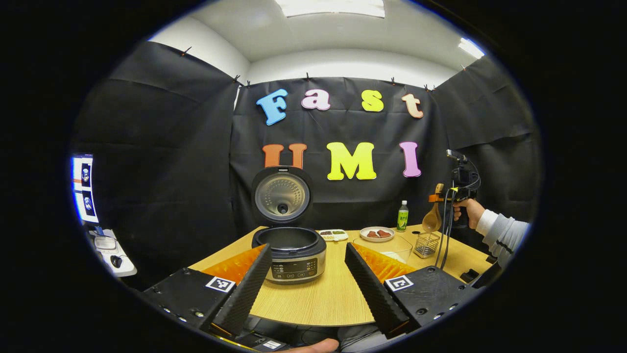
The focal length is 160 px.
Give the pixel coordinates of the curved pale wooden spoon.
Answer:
[433, 218]

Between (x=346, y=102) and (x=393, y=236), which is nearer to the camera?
(x=393, y=236)

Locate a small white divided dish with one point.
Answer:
[333,235]

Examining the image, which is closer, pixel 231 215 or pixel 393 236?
pixel 393 236

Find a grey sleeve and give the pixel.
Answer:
(499, 235)

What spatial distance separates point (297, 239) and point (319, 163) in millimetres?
682

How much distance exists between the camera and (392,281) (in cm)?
6.5

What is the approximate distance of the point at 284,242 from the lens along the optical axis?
455 mm

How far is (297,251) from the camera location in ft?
1.20

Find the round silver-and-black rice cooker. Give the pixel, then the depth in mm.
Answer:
(295, 255), 348 mm

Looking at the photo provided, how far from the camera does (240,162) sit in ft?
3.40

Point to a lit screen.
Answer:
[85,189]

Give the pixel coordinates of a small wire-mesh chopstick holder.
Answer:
(426,244)

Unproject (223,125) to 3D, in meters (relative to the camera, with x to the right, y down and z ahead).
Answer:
(-0.662, -0.445, 0.939)

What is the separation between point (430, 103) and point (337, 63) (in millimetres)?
1016

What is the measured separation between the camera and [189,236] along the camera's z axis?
662 mm

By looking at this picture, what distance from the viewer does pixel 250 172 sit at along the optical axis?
1.04 meters

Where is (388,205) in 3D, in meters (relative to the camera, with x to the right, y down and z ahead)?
(0.529, 0.211, 1.000)

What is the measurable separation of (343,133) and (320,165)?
1.023 feet

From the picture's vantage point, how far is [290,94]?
1.07 metres

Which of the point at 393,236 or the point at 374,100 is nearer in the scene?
the point at 393,236

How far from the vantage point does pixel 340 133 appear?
1.06 m

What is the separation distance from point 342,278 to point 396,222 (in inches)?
31.33
